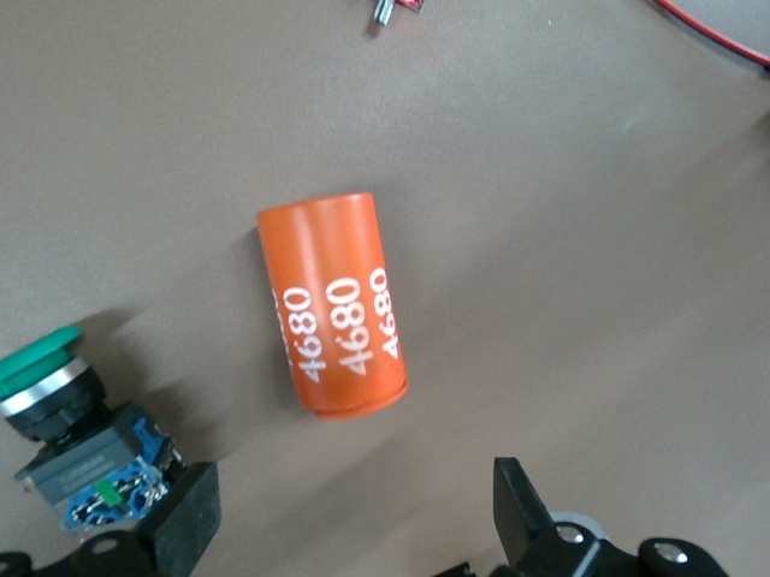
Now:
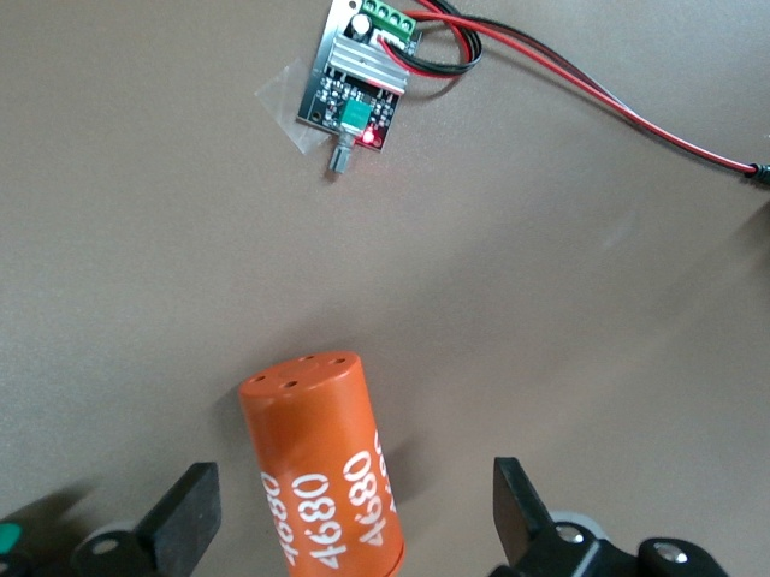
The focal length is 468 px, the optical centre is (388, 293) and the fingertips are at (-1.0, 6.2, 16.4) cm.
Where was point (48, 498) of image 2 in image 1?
[103, 313]
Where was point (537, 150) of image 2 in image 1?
[566, 25]
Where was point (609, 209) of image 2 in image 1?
[630, 91]
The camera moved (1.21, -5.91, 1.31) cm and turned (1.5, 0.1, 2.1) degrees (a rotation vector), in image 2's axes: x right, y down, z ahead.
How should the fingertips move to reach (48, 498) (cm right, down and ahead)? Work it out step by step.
In image 1: (103, 313)
Lens distortion: small
Without the rotation = (103, 313) rotated by (-1.5, -0.1, -2.1) degrees = (103, 336)
Parallax in y = 336 − 498 = -162 px
Pixels from centre = 336 − 293 = 43 px
Depth = (focal length × move down − pixels from centre × move ahead) ÷ parallax = (468 × (-5.91) − 43 × 1.31) ÷ (-162) = (-2765.88 − 56.33) ÷ (-162) = -2822.21 ÷ (-162) = 17.4 cm
Right of the camera ≈ -12.8 cm
Down from the camera ≈ 7.7 cm
Offset = (right, down, depth) − fingertips = (-12.8, 7.7, 17.4) − (-1.0, 6.2, 16.4) = (-11.8, 1.5, 1.0) cm
Between the fingers? no
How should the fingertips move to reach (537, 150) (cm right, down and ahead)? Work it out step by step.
In image 1: (566, 25)
Lens distortion: small
Without the rotation = (566, 25) rotated by (-1.5, -0.1, -2.1) degrees = (553, 35)
Parallax in y = 35 − 150 = -115 px
Pixels from centre = 35 − 293 = -258 px
Depth = (focal length × move down − pixels from centre × move ahead) ÷ parallax = (468 × (-5.91) − (-258) × 1.31) ÷ (-115) = (-2765.88 − (-337.98)) ÷ (-115) = -2427.9 ÷ (-115) = 21.1 cm
Right of the camera = (x − centre x) × depth ÷ focal length = (537 − 388) × 21.1 ÷ 468 = 6.7 cm
Down from the camera = (y − centre y) × depth ÷ focal length = (150 − 293) × 21.1 ÷ 468 = -6.4 cm
Offset = (right, down, depth) − fingertips = (6.7, -6.4, 21.1) − (-1.0, 6.2, 16.4) = (7.7, -12.6, 4.7) cm
Between the fingers? no
